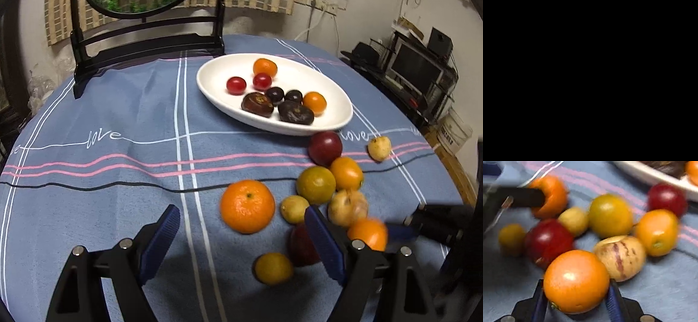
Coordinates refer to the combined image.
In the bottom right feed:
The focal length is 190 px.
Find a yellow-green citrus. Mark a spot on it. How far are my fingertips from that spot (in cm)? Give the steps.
Where the fingertips would meet: pixel (579, 289), depth ≈ 12.9 cm
Yellow-green citrus: pixel (610, 216), depth ≈ 14.7 cm
Forward = object depth − fingertip depth = 14.7 − 12.9 = 1.8 cm
Right of the fingertips ≈ 2.4 cm
Down from the fingertips ≈ -5.3 cm
Total distance = √(forward² + right² + down²) = √(1.8² + 2.4² + (-5.3)²) = 6.1 cm
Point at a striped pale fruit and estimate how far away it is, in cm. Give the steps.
Pixel: (621, 257)
Edge pixels: (610, 237), (635, 274)
Apparent size = √((635 − 610)² + (274 − 237)²) = 45 px
True size ≈ 3.1 cm
Depth = focal length × true size / apparent size = 190 × 3.1 / 45 = 13.1 cm
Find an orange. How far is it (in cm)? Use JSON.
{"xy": [576, 282], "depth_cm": 10.0}
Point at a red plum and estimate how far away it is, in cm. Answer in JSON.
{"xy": [548, 242], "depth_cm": 13.1}
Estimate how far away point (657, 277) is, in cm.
14.0
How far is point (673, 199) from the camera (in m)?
0.151
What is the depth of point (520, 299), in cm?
13.6
